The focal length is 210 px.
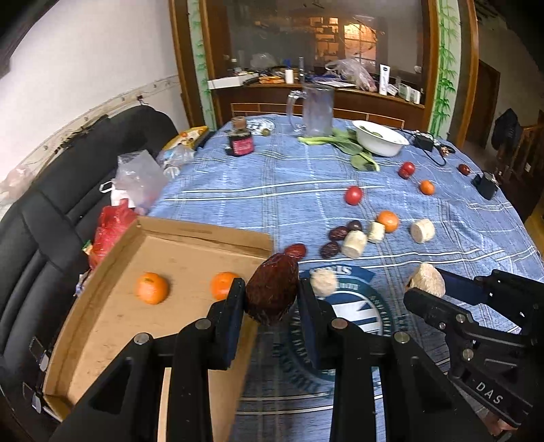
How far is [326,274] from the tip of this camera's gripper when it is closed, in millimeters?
105

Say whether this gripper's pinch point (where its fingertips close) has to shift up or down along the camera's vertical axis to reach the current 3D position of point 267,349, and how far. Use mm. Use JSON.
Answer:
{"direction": "down", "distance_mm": 83}

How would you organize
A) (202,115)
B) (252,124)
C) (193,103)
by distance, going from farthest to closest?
1. (202,115)
2. (193,103)
3. (252,124)

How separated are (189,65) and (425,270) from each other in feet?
5.300

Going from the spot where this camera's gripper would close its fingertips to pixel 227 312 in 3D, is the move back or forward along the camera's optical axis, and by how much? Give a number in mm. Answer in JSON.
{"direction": "back", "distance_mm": 42}

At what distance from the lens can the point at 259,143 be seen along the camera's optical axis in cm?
51.0

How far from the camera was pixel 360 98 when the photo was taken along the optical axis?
2.618 feet

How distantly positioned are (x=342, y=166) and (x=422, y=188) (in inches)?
7.07

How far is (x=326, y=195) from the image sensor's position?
342 mm

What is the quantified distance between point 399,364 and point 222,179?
361 mm

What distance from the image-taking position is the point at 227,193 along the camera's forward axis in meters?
0.354

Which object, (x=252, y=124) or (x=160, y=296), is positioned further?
(x=252, y=124)

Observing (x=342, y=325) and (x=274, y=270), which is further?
(x=274, y=270)

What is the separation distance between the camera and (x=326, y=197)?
0.341m

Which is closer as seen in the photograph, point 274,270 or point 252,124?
point 274,270

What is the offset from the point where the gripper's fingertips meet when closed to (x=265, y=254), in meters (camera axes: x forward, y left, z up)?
(0.125, 0.007, 0.004)

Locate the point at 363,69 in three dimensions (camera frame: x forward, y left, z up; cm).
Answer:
(74.9, -46.9, 80.9)

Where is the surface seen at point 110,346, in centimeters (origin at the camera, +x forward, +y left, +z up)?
(15.5, 18.3, -13.3)

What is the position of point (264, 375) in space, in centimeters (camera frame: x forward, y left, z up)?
(16.1, 0.6, -13.8)

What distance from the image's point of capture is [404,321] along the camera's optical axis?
18.3 cm

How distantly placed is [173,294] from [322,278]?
169 mm

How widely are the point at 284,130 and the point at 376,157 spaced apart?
0.277m

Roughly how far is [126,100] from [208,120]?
653mm

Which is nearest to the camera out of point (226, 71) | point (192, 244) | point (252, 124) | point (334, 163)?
point (192, 244)

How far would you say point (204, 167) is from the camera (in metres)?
0.399

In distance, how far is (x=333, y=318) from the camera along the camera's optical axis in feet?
0.273

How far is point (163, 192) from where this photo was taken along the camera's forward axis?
0.371 metres
